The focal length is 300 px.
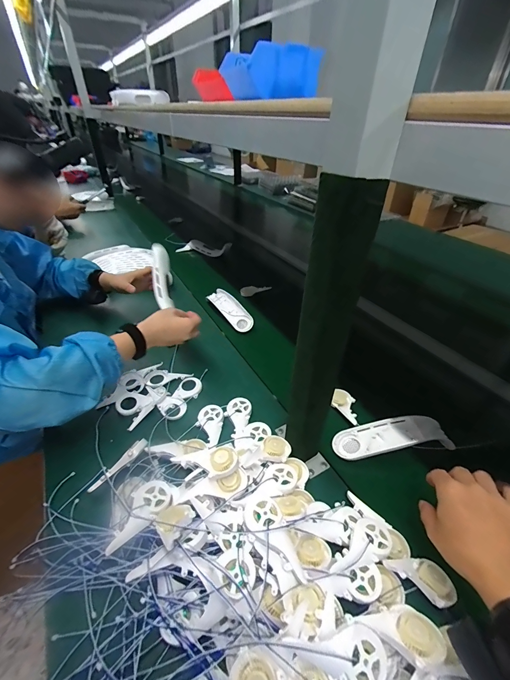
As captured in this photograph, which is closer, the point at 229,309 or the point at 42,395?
the point at 42,395

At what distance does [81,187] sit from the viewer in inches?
85.17

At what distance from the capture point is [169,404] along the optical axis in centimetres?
56.0

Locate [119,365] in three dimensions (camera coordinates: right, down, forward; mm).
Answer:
(-227, 43, 501)

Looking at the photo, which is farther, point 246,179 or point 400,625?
point 246,179

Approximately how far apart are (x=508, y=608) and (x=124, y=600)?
360 mm

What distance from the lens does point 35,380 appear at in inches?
16.58

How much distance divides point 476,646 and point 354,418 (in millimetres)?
309

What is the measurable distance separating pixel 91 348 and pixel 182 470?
23.3 cm

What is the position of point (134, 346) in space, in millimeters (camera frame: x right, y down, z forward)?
(-219, 12, 545)

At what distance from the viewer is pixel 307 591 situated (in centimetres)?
31.0

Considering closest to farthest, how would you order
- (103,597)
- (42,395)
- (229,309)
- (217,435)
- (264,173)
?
(103,597)
(42,395)
(217,435)
(229,309)
(264,173)

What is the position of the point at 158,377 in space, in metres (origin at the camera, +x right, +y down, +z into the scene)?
(-0.200, 0.078, 0.623)

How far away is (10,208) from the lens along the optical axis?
653 millimetres

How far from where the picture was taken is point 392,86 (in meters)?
0.204

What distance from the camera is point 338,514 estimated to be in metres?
0.383

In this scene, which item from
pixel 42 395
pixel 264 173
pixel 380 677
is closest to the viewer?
pixel 380 677

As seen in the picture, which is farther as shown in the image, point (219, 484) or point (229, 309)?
point (229, 309)

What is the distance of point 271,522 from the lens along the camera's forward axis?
0.340 meters

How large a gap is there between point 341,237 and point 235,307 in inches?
22.21

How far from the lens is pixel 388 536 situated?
1.196 feet

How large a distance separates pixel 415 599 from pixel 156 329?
0.526 meters

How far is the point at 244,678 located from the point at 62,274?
89.2cm
